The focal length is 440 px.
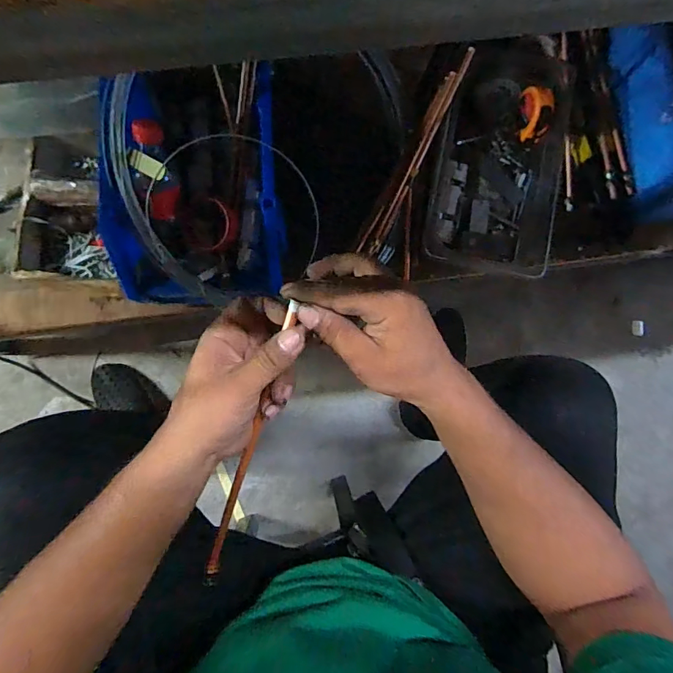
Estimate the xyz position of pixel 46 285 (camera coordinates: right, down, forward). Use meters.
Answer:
(-0.408, -0.072, 0.622)

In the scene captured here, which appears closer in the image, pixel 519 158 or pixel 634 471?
pixel 519 158

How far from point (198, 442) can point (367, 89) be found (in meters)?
0.545

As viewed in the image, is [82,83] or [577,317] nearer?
[82,83]

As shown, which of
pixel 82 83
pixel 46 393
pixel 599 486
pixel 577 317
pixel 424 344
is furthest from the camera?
pixel 577 317

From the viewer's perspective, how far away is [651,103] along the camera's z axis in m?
0.659

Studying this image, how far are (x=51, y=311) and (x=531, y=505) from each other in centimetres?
67.9

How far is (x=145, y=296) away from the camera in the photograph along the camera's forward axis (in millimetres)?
578

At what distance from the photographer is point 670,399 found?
0.988 metres

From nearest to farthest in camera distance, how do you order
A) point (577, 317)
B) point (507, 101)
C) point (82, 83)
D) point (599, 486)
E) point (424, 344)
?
point (424, 344) < point (599, 486) < point (82, 83) < point (507, 101) < point (577, 317)

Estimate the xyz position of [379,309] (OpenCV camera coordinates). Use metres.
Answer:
(0.029, -0.018, 0.300)

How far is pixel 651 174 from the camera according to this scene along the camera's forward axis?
0.667 metres

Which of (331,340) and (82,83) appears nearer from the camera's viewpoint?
(331,340)

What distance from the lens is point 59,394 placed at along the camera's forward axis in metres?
0.856

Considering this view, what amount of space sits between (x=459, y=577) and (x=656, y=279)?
808mm

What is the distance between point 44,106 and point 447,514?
71.3 cm

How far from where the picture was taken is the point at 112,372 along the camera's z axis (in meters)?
0.819

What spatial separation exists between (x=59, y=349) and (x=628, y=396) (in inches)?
46.37

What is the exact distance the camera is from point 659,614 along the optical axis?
1.102 feet

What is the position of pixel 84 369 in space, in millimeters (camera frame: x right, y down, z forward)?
(-496, 64, 869)

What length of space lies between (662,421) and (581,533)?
833 millimetres

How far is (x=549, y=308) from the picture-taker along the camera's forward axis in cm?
92.5

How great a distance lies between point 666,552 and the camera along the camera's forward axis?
0.952 metres
